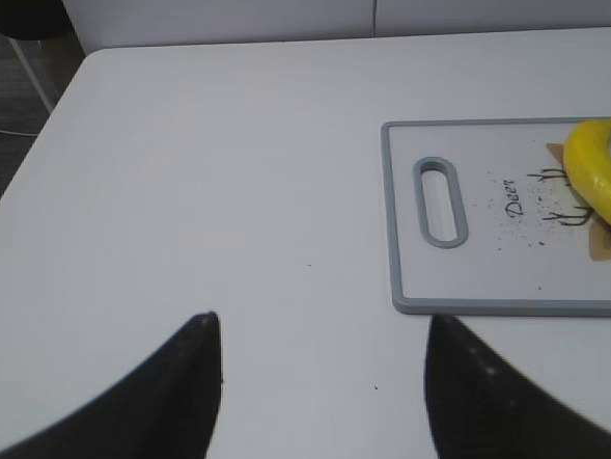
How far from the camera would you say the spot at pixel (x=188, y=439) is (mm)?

about 104 mm

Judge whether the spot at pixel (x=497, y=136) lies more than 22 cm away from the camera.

yep

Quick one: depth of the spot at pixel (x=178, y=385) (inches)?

about 4.0 in

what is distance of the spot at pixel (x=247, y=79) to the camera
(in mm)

about 612 mm

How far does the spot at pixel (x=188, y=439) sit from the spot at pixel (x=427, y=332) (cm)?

about 30.1 cm

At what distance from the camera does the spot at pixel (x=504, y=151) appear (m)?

about 0.493 m

